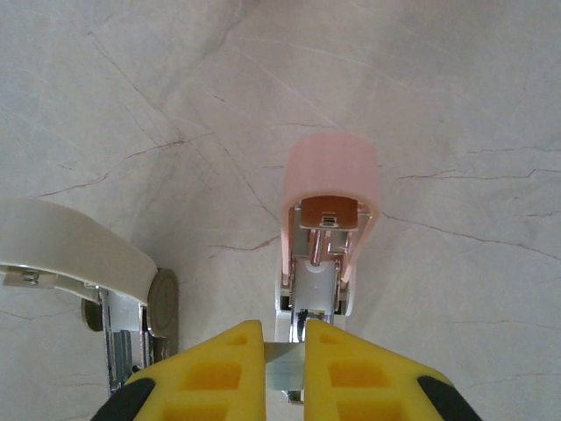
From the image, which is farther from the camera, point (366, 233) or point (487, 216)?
point (487, 216)

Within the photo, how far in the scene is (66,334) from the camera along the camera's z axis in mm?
152

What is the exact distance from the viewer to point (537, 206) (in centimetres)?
13.2

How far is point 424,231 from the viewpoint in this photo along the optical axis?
0.136 metres

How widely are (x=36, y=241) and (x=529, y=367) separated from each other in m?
0.176

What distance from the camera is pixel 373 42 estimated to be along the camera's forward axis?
5.16 inches

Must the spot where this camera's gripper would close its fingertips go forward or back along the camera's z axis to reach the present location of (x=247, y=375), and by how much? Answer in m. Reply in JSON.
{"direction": "back", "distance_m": 0.028}

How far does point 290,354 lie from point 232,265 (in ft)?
0.180

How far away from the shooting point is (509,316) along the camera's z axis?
0.136m

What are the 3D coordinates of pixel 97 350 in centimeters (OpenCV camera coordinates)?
(-7.9, 6.2, 15.2)

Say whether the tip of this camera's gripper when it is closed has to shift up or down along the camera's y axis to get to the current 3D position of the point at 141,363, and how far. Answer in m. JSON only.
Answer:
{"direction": "down", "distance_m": 0.024}

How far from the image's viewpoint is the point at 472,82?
0.426 ft

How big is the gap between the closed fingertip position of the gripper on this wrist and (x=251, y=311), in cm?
5.3

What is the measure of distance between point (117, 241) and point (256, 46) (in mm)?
90

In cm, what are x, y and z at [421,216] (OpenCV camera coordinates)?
(5.7, 0.2, 13.6)

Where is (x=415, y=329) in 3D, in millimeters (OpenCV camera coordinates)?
(57, 48, 140)

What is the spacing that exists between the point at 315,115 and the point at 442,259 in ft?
0.250

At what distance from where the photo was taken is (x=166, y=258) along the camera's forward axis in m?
0.145

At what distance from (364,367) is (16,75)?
17.2cm

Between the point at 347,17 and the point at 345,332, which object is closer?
the point at 345,332

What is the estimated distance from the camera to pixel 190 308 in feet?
0.480

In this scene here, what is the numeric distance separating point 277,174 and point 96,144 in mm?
77

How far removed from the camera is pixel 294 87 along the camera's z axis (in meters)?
0.135

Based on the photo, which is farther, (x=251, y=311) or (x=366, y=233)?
(x=251, y=311)

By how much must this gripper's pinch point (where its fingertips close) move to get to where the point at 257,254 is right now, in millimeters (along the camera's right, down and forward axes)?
(-9, -17, 49)
